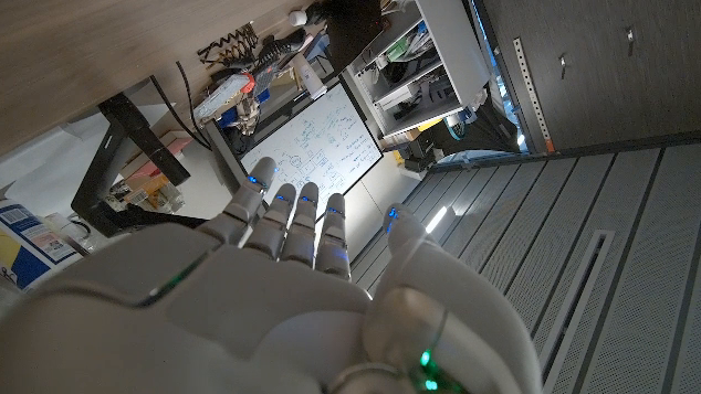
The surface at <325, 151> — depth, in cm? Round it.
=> Roughly 218cm.
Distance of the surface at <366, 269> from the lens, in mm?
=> Roughly 2379mm from the viewpoint.
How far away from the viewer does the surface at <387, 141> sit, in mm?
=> That's 2677mm.
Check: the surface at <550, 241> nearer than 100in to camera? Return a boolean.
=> True
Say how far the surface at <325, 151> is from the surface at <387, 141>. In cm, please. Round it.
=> Best guess: 82cm.
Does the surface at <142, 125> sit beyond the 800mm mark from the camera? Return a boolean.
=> False
